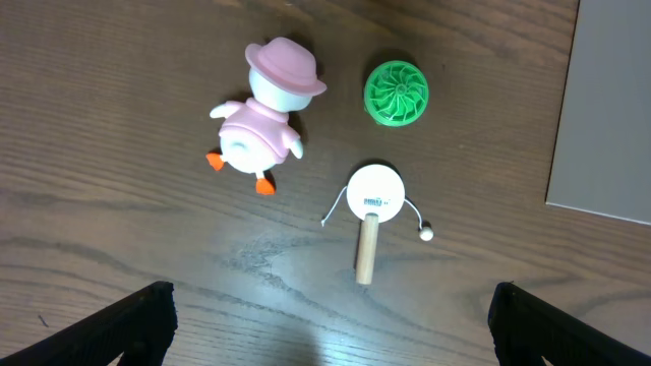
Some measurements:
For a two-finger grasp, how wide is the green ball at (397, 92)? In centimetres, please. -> 5.0cm, roughly.
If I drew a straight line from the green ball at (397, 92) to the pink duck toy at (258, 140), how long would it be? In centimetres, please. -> roughly 11.2cm
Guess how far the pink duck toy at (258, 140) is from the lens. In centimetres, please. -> Close to 24.1cm.
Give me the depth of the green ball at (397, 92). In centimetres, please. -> About 25.6cm from the camera.
